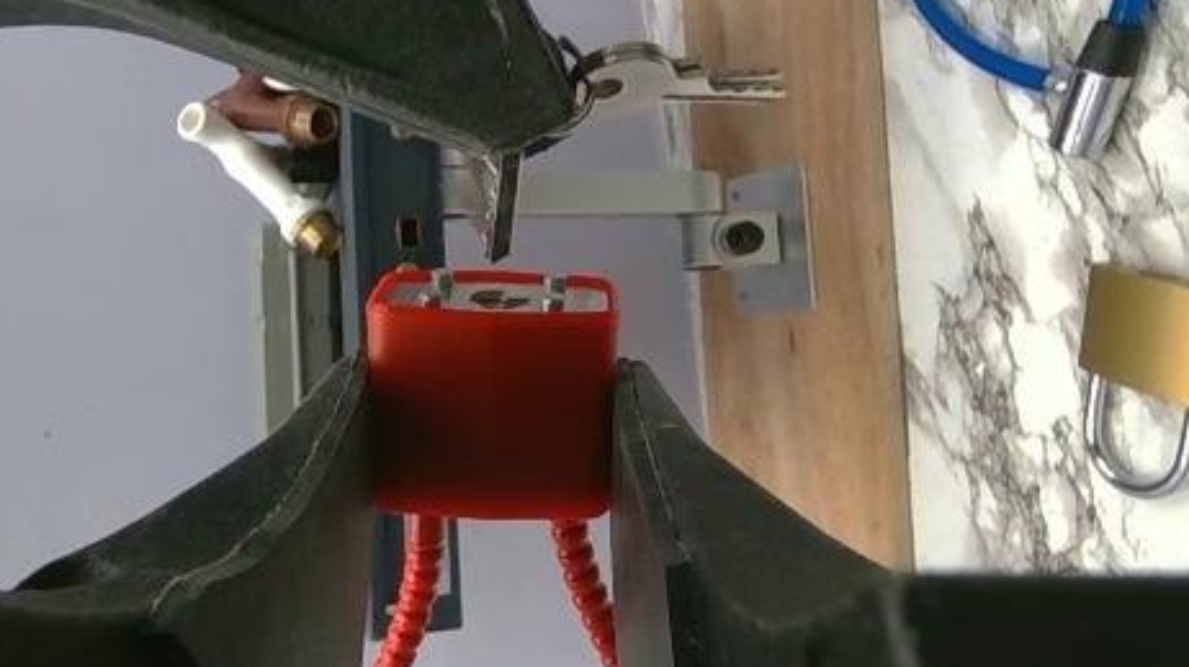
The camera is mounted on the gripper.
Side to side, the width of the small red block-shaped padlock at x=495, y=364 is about 3 cm.
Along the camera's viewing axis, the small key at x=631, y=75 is 14 cm out.
